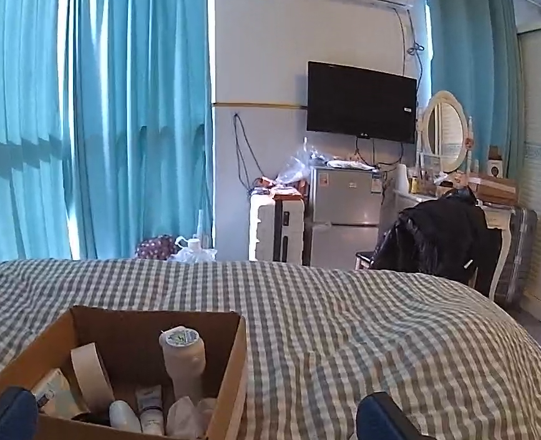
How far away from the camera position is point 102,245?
2425 millimetres

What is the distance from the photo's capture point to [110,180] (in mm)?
2338

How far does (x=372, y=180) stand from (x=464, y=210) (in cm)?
78.6

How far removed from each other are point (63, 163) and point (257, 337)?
2.123 metres

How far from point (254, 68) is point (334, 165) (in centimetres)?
79.1

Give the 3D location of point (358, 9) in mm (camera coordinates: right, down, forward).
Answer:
(633, -1400, 2240)

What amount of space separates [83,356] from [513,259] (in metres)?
2.652

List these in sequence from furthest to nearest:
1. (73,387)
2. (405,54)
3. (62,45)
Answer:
1. (405,54)
2. (62,45)
3. (73,387)

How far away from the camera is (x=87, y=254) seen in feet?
7.777

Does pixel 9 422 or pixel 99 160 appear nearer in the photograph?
pixel 9 422

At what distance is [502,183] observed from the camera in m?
2.106

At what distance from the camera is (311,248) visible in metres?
2.094

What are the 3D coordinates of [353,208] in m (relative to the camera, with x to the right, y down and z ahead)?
(0.459, -0.073, 2.101)

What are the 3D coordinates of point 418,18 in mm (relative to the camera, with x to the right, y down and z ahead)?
(1083, -1425, 2300)

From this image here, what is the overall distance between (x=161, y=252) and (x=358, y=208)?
1.211 metres

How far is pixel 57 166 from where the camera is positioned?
208.5 cm

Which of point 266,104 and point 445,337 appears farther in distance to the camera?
point 266,104

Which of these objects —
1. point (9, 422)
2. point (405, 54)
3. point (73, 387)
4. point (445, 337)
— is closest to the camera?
point (9, 422)

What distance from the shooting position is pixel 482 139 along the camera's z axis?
2.412m

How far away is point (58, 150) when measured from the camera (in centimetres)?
209.8

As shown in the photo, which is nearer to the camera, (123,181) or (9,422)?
(9,422)

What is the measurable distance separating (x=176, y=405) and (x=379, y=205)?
1939 mm

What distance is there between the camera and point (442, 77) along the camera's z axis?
2.336m
